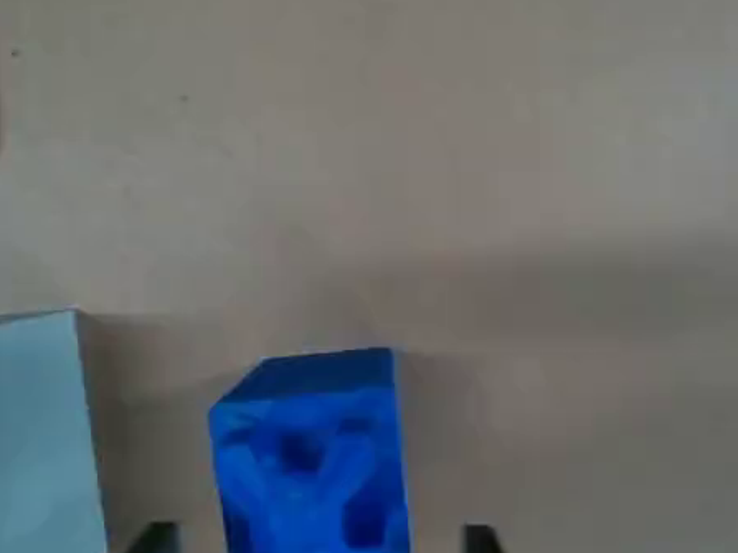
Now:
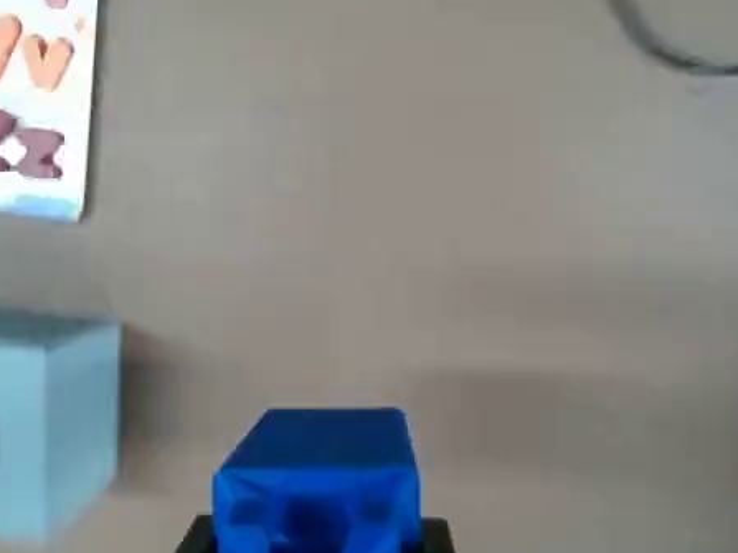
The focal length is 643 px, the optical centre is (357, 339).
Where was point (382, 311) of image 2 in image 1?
[484, 208]
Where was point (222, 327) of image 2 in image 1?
[234, 285]
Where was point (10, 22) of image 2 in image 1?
out of view
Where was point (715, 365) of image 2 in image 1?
out of view
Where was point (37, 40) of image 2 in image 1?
out of view
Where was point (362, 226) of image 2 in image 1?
[429, 78]
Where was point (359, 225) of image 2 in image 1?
[423, 76]
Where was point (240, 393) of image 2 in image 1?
hidden
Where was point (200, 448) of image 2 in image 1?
hidden
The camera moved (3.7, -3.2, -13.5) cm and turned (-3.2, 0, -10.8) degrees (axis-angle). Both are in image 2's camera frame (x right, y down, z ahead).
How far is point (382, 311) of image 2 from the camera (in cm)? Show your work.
Same point in image 1: (484, 208)
Lens distortion: small
Without the rotation = (484, 208) rotated by (3.2, 0, 10.8) degrees = (511, 197)
Parallax in x = 511 - 382 = 129 px
Pixels from centre = 511 - 357 = 154 px
Depth = (focal length × move right - pixels from centre × move ahead) / parallax = (643 × 3.7 - 154 × (-13.5)) / 129 = (2379.1 - (-2079)) / 129 = 4458.1 / 129 = 34.6 cm
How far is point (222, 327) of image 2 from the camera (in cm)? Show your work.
Same point in image 1: (234, 285)
Lens distortion: small
Without the rotation = (234, 285) rotated by (3.2, 0, 10.8) degrees = (249, 227)
Parallax in y = 227 - 327 = -100 px
Pixels from centre = 227 - 339 = -112 px
Depth = (focal length × move down - pixels from centre × move ahead) / parallax = (643 × (-3.2) - (-112) × (-13.5)) / (-100) = (-2057.6 - 1512) / (-100) = -3569.6 / (-100) = 35.7 cm
